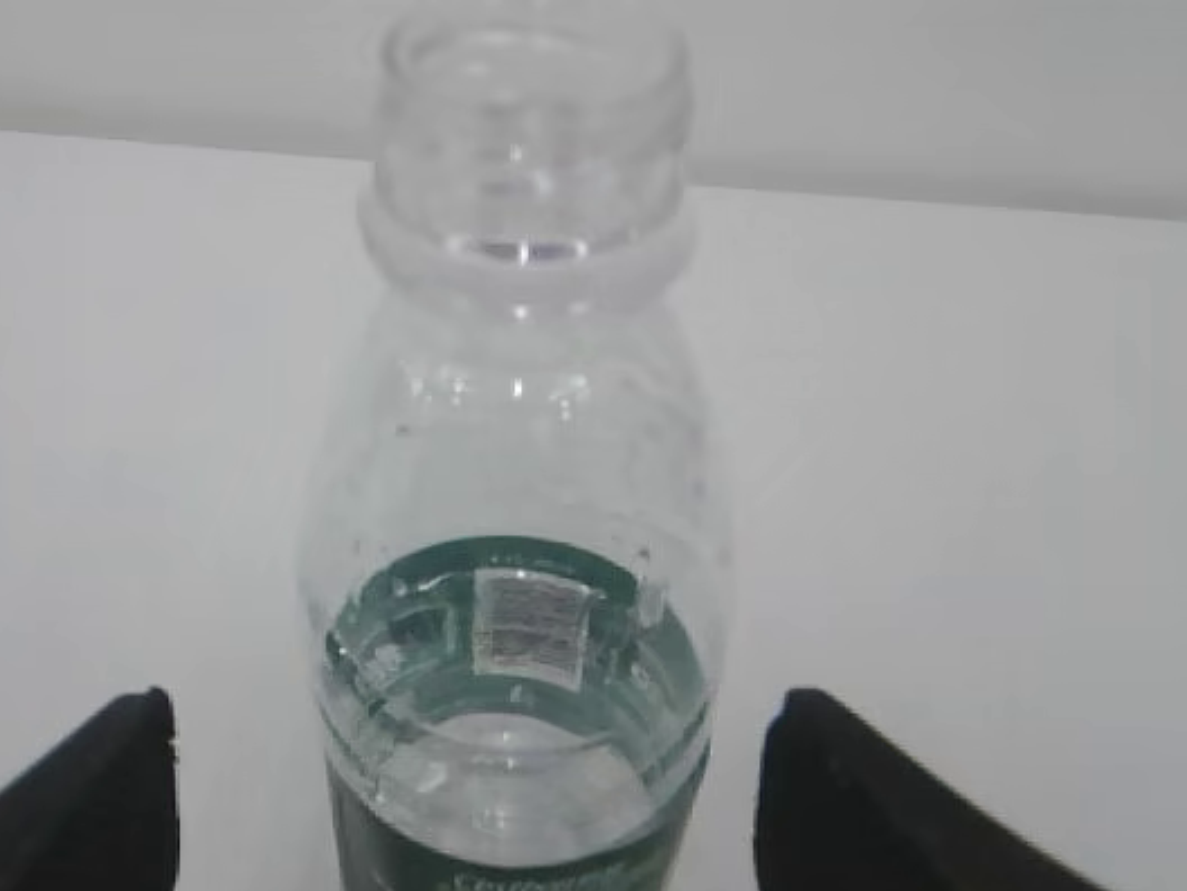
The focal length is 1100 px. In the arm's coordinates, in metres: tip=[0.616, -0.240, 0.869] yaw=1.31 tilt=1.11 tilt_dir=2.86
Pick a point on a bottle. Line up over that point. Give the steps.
Bottle: pixel (491, 511)
Going straight down, the gripper lands at: (450, 843)
Offset right in the picture ≈ 0.016 m
Offset up in the picture ≈ 0.130 m
Picture right, in the arm's axes = (cos(yaw), sin(yaw)) = (cos(1.31), sin(1.31)) = (0.258, 0.966)
Picture up, in the arm's axes = (-sin(yaw), cos(yaw)) = (-0.966, 0.258)
Move = offset right × picture right + offset up × picture up = 0.016 × (0.258, 0.966) + 0.130 × (-0.966, 0.258) = (-0.121, 0.049) m
Target = tip + move = (0.616, -0.240) + (-0.121, 0.049) = (0.495, -0.191) m
Distance to move = √((-0.121)² + 0.049²) = 0.131 m
Lined up before moving (within 0.02 m)? 0.131 ≥ 0.02, so no
